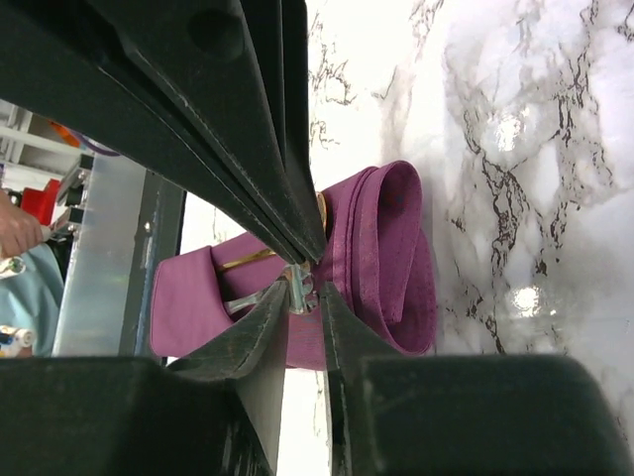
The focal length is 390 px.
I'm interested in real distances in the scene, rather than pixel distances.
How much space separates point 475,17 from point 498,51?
0.94 inches

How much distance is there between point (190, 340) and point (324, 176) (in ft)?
0.47

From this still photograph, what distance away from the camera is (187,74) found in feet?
0.21

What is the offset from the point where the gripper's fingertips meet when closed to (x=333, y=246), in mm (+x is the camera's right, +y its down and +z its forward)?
(12, -17, 7)

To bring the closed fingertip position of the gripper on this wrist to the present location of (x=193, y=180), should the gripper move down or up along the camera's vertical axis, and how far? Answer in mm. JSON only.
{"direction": "up", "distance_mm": 33}

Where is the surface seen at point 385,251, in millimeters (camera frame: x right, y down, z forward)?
(26, 4, 151)

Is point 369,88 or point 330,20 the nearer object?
point 369,88

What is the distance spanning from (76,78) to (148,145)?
0.02 m

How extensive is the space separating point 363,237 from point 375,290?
0.068 ft

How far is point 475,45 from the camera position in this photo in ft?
0.54

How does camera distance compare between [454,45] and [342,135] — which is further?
[342,135]

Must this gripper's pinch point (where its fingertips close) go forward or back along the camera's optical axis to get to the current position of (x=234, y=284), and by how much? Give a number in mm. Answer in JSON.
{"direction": "forward", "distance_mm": 98}

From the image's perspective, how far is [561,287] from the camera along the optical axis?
0.408ft

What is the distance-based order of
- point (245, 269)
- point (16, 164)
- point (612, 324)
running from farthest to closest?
point (16, 164) > point (245, 269) > point (612, 324)

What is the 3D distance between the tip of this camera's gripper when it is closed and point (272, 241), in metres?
0.04

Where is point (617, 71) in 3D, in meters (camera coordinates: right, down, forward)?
(0.096, -0.054, 0.123)

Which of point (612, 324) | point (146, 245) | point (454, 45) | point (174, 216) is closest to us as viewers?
point (612, 324)

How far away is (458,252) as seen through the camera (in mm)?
154

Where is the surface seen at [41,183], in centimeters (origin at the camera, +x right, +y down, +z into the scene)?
(-147.6, -29.7, 203.7)

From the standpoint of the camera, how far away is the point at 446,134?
0.552 ft

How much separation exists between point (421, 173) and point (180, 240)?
10.93 inches

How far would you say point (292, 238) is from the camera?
0.11m

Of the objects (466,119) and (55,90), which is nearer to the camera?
(55,90)

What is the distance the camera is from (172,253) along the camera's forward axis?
1.264ft

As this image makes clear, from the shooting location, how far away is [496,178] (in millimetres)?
147

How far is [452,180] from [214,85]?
120mm

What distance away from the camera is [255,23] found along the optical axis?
3.59 inches
